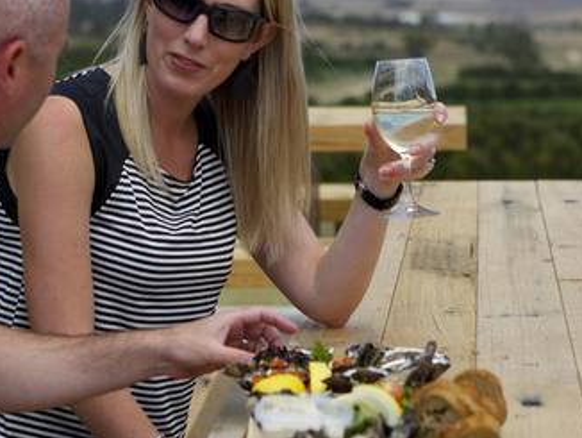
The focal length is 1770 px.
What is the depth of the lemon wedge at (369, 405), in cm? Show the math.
Edge pixels: (343, 395), (403, 413)
Real size ≈ 6.5 cm
Size in the image = √((403 − 343)² + (413 − 395)²) = 63 px
Depth = focal length × real size ÷ size in the image = 1770 × 6.5 ÷ 63 = 182.6 cm
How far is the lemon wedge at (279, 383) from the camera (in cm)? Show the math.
Edge pixels: (252, 385), (305, 385)
Real size ≈ 5.9 cm
Size in the image = 305 − 252 = 53 px
Depth = focal length × real size ÷ size in the image = 1770 × 5.9 ÷ 53 = 197.0 cm
